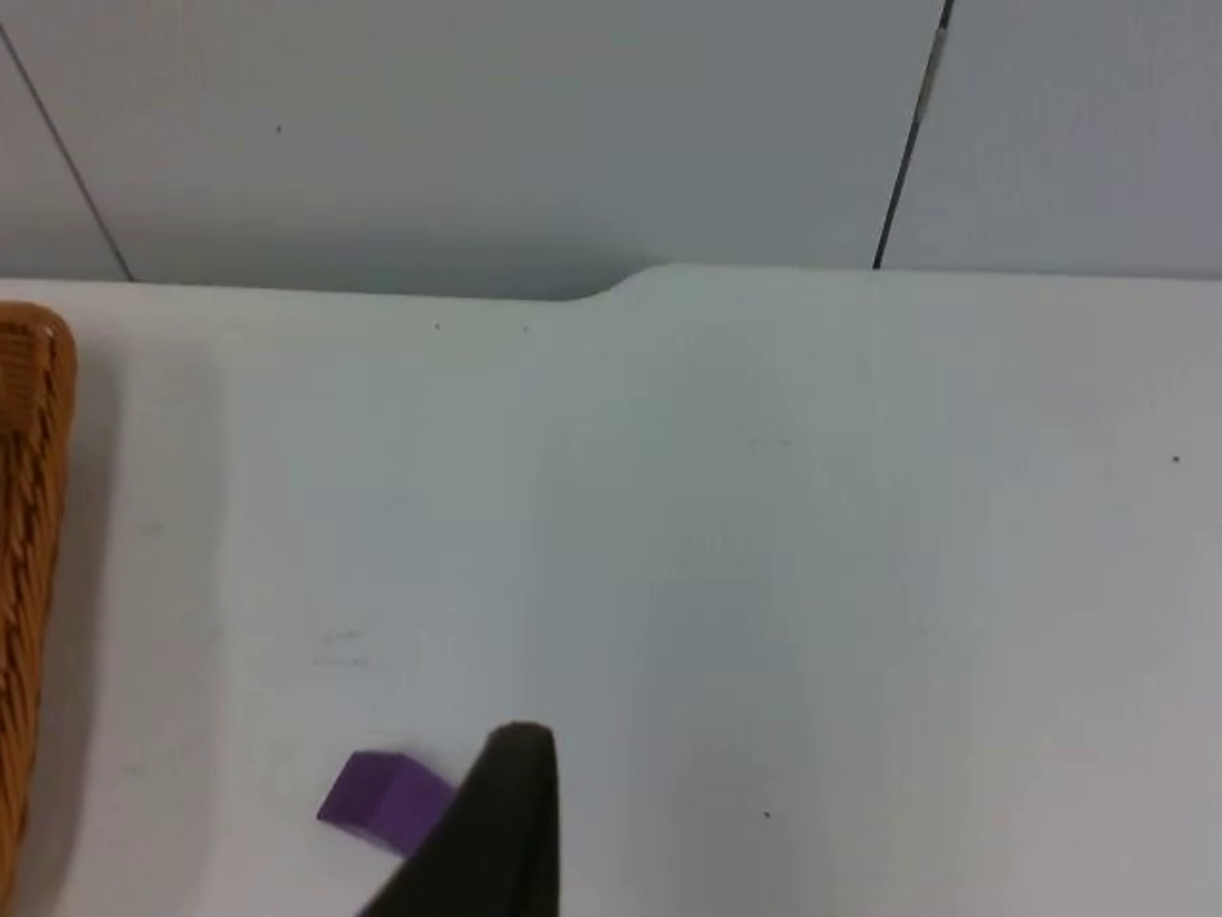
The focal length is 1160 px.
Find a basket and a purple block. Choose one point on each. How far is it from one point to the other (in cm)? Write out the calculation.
Basket: at (35, 339), depth: about 49.0 cm
Purple block: at (388, 797), depth: about 41.6 cm
Offset in the image plane: about 23.6 cm
Depth offset = 49.0 - 41.6 = 7.4 cm
Straight-line distance = sqrt(offset in the image plane^2 + depth offset^2) = sqrt(23.6^2 + 7.4^2) = 24.7 cm
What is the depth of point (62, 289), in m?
0.590
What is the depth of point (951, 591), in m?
0.493
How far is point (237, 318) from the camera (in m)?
0.579
